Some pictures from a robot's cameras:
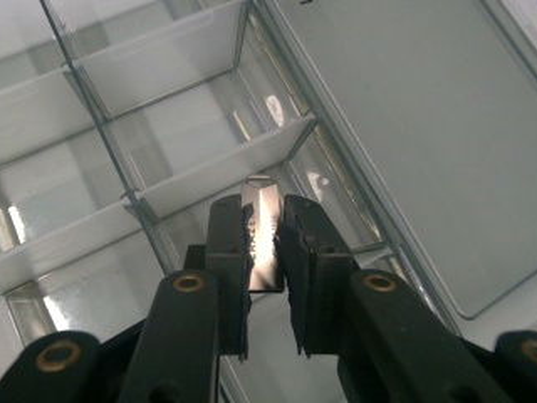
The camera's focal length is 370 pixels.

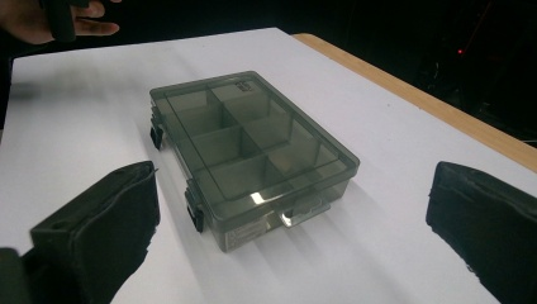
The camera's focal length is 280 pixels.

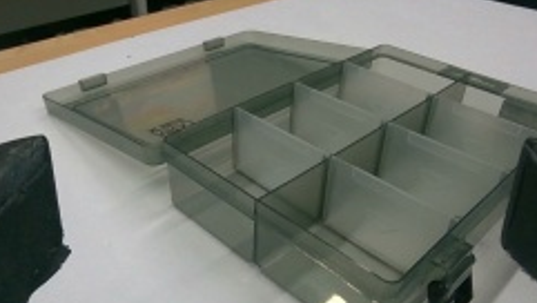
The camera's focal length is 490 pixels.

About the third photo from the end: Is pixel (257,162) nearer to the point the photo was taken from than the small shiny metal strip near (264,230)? no
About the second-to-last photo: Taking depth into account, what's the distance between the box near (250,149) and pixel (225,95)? 9.0 cm
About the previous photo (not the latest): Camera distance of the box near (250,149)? 27.3 cm
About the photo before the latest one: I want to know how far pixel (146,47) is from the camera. 50.4 cm
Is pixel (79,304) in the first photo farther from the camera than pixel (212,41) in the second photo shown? no
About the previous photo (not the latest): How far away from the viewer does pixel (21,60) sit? 42.1 cm
